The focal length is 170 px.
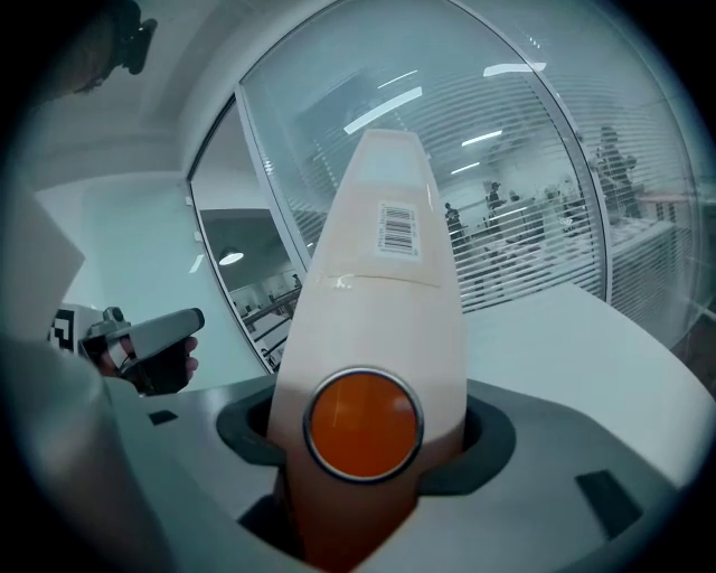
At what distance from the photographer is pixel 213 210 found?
1.311m

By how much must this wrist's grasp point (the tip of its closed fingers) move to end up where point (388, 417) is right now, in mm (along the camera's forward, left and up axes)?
(-58, -16, 9)

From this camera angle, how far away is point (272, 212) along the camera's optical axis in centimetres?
64.1

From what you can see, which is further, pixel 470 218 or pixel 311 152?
pixel 311 152

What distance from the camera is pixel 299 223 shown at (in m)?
0.656

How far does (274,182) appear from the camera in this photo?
2.034ft

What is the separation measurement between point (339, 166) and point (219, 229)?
2.753 meters

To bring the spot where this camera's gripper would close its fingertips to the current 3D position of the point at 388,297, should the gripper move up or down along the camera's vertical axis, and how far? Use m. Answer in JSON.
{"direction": "up", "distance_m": 0.049}

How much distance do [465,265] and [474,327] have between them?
0.617 ft

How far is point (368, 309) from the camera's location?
0.209 ft

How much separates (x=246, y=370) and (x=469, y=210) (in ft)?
5.239

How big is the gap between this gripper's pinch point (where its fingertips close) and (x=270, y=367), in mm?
1458

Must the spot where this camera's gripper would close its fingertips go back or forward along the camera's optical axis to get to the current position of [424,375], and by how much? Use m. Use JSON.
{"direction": "back", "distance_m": 0.054}

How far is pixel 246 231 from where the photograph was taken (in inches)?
105.79

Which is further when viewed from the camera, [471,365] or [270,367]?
[270,367]

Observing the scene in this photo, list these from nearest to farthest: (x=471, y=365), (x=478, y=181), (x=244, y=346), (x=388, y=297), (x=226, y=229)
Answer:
1. (x=388, y=297)
2. (x=471, y=365)
3. (x=478, y=181)
4. (x=244, y=346)
5. (x=226, y=229)

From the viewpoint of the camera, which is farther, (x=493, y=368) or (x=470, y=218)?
(x=470, y=218)

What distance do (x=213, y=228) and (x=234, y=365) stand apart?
219.8 centimetres

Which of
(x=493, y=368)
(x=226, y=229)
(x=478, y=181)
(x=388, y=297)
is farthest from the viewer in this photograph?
(x=226, y=229)

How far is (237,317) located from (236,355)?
294 millimetres

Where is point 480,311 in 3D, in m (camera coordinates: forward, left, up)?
(0.458, -0.372, -0.077)

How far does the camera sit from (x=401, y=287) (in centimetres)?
6.7

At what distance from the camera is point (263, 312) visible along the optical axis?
1569mm

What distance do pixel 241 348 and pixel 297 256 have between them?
98.6 centimetres

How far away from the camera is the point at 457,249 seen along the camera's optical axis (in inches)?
18.42

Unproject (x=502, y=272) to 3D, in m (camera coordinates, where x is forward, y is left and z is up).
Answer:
(0.425, -0.434, 0.043)

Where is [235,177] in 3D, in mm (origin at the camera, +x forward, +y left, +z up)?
(1527, 1483, 1300)
